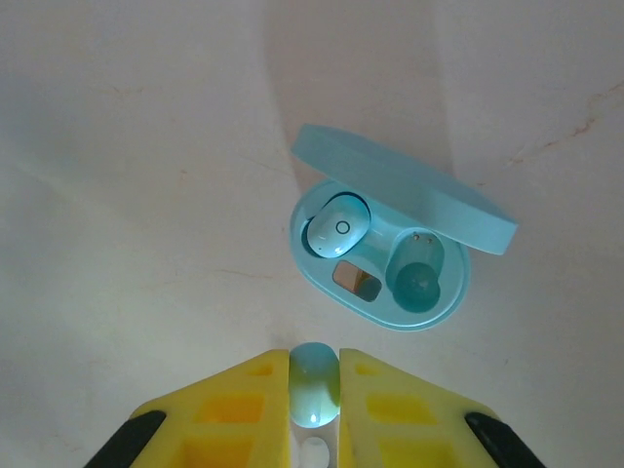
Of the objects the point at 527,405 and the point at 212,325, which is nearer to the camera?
the point at 527,405

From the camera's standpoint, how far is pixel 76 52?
0.179 m

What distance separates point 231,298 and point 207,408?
9.4 centimetres

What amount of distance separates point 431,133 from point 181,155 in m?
0.102

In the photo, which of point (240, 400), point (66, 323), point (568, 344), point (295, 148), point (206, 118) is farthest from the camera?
point (66, 323)

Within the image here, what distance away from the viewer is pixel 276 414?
0.063m

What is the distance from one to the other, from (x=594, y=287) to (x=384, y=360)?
70 millimetres

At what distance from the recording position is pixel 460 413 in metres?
0.063

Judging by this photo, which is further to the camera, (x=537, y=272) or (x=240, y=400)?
(x=537, y=272)

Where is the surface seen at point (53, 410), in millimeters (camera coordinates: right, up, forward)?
(-146, -101, 216)

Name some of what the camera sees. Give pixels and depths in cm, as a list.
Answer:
- blue case (409, 322): 11.6 cm

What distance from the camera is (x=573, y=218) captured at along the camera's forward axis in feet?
0.370

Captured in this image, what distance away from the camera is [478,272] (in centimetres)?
12.4

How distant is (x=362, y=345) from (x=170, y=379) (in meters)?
0.097

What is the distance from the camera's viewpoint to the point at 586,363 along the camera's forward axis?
4.56 inches

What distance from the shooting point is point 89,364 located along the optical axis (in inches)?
7.87

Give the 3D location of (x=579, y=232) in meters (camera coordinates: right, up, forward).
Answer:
(0.080, 0.000, 0.113)

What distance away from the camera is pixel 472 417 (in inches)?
2.43
